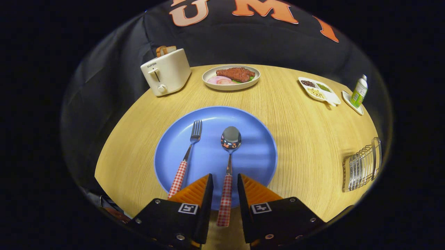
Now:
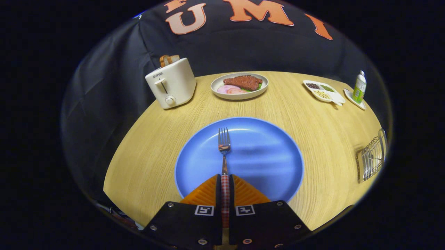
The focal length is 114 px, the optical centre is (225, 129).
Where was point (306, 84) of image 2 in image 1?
[301, 81]
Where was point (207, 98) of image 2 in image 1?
[197, 88]
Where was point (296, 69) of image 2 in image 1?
[294, 66]
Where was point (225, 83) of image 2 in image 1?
[217, 74]
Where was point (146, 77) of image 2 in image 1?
[141, 66]
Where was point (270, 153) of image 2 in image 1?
[249, 144]
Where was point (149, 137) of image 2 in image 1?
[139, 123]
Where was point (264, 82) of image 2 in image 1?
[256, 75]
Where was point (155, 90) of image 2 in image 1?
[149, 78]
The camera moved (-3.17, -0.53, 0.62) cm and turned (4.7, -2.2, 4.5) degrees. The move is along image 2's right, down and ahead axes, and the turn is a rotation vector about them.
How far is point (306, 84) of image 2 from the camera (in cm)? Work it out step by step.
Same point in image 1: (301, 81)
Lens distortion: too large to triangulate
Depth by eye ≈ 32.9 cm
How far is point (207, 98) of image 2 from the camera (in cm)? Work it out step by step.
Same point in image 1: (197, 88)
Lens distortion: too large to triangulate
Depth by eye ≈ 39.2 cm
